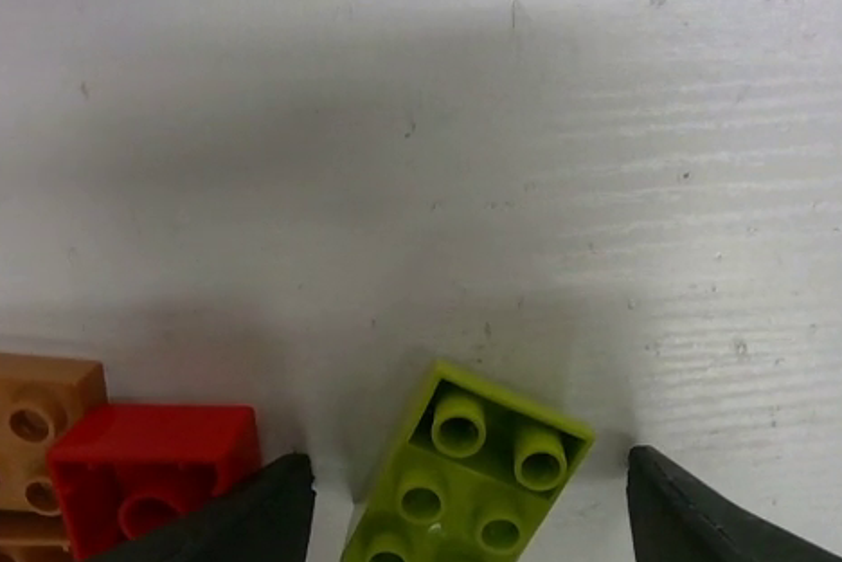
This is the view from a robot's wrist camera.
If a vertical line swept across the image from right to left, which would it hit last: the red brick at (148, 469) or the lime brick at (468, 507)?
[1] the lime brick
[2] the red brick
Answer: [2]
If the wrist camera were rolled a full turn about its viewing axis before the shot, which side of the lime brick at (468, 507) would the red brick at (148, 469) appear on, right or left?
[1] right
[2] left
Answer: [2]
